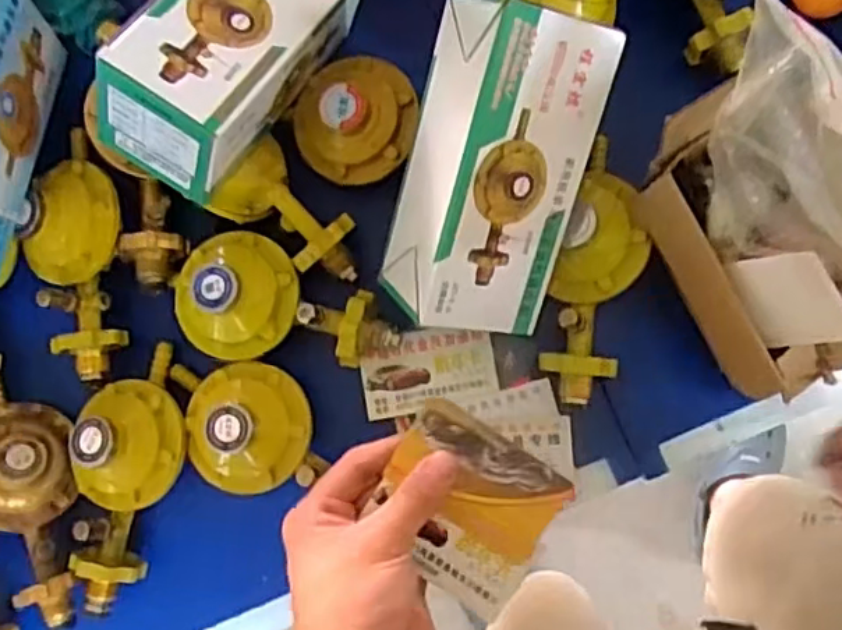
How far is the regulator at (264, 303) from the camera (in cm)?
51.9
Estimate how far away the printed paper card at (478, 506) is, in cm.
41.1
